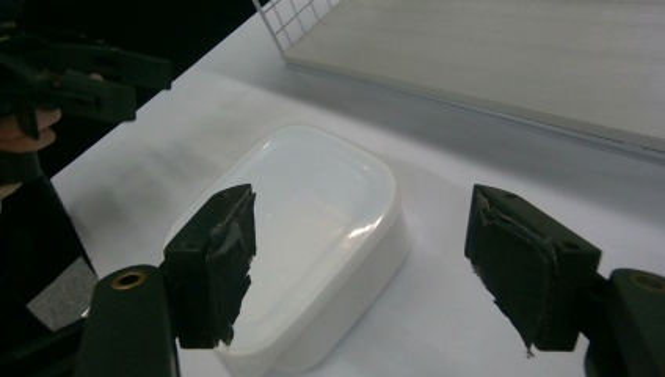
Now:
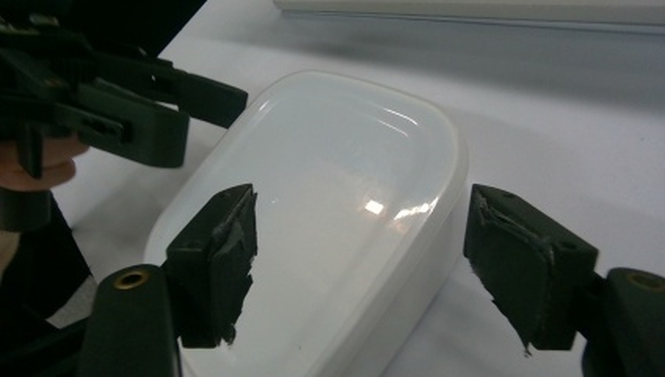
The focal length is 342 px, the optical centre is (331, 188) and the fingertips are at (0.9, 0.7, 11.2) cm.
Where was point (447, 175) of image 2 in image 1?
[386, 207]
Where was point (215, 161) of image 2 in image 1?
[224, 182]
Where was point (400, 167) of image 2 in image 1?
[357, 200]
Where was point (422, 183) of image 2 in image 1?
[369, 211]
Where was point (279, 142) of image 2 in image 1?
[276, 174]
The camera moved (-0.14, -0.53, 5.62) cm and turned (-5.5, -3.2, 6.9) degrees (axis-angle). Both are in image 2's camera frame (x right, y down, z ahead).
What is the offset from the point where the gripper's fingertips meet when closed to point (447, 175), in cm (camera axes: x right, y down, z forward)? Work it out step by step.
Match in image 1: (386, 207)
Lens distortion: small
Corrected for the turn = (386, 207) rotated by (5.5, 3.2, -6.9) degrees = (406, 166)
Parallax in x = 406 - 447 = -41 px
Pixels from centre = 406 - 331 = 75 px
Depth = (focal length * move right - pixels from centre * move ahead) / parallax = (342 * (-0.14) - 75 * 5.62) / (-41) = (-47.88 - 421.5) / (-41) = -469.38 / (-41) = 11.4 cm
Right of the camera = (x - centre x) * depth / focal length = (447 - 331) * 11.4 / 342 = 3.9 cm
Down from the camera = (y - centre y) * depth / focal length = (175 - 188) * 11.4 / 342 = -0.4 cm
From the fingertips = (right, down, depth) - fingertips = (3.9, -0.4, 11.4) - (0.9, 0.7, 11.2) = (3.0, -1.1, 0.2) cm
If I closed now, would that point be between the fingertips? maybe
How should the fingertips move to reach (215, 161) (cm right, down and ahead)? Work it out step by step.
Match in image 1: (224, 182)
Lens distortion: small
Corrected for the turn = (224, 182) rotated by (5.5, 3.2, -6.9) degrees = (242, 161)
Parallax in x = 242 - 215 = 27 px
Pixels from centre = 242 - 331 = -89 px
Depth = (focal length * move right - pixels from centre * move ahead) / parallax = (342 * (-0.14) - (-89) * 5.62) / 27 = (-47.88 - (-500.18)) / 27 = 452.3 / 27 = 16.8 cm
Right of the camera = (x - centre x) * depth / focal length = (215 - 331) * 16.8 / 342 = -5.7 cm
Down from the camera = (y - centre y) * depth / focal length = (161 - 188) * 16.8 / 342 = -1.3 cm
From the fingertips = (right, down, depth) - fingertips = (-5.7, -1.3, 16.8) - (0.9, 0.7, 11.2) = (-6.6, -2.0, 5.6) cm
If I closed now, would that point be between the fingertips? no
